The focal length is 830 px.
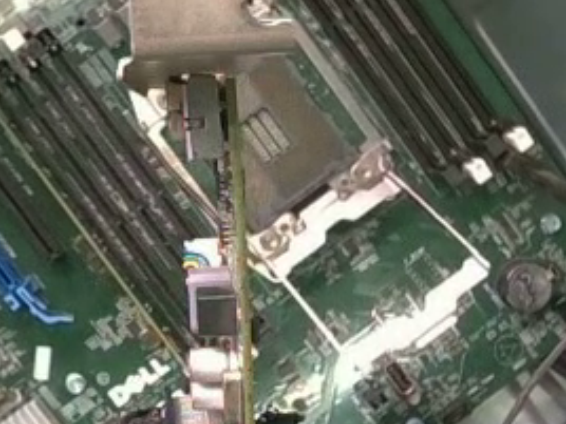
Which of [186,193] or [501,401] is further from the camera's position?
[501,401]

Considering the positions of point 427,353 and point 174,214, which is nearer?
point 174,214

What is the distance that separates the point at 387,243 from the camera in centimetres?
34.8

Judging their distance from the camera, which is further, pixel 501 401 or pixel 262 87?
pixel 501 401

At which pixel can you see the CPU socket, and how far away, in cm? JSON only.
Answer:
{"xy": [332, 207], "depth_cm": 33.4}

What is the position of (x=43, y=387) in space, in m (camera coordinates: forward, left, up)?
(0.326, 0.096, -0.071)

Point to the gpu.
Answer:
[235, 313]

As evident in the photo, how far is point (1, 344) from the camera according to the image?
1.058ft

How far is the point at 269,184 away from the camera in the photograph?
1.100 ft

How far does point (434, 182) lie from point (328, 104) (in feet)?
0.175

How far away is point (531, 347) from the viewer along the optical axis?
36.1 cm

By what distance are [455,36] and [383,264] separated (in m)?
0.097

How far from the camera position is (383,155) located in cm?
34.1

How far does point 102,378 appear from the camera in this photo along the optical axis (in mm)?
330

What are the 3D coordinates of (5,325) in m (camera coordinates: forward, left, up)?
(0.322, 0.111, -0.046)

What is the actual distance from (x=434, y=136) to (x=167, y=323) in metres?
0.131

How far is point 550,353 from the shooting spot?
14.24 inches

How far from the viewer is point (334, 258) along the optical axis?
344mm

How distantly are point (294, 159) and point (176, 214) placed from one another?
5.2 cm
